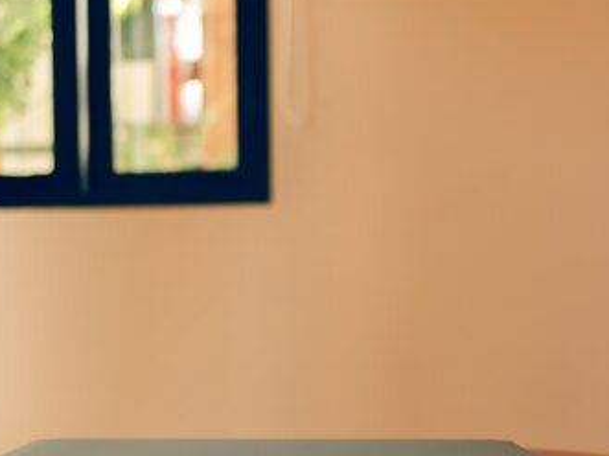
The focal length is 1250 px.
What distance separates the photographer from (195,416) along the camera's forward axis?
2.48 meters

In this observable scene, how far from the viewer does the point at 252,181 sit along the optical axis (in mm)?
2520

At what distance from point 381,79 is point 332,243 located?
13.5 inches

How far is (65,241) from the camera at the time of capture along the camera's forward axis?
8.23ft

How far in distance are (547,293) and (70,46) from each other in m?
1.10

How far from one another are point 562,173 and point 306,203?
0.51m

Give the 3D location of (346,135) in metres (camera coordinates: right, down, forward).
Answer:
(0.08, -0.19, 2.48)

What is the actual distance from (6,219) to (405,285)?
809 mm

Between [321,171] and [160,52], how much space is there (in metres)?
0.46

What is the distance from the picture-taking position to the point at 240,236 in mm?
2489

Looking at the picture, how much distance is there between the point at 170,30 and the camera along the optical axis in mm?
2648

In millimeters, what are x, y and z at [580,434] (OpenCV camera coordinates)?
(544, 408, 2454)

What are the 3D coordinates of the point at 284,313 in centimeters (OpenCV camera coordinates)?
(-4, 17, 248)

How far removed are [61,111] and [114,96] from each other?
0.12 meters

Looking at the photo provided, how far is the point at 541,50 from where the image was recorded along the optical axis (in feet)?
8.12

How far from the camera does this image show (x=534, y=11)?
247 cm

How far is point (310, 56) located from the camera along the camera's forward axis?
2.49 m

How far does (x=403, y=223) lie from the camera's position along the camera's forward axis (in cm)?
248
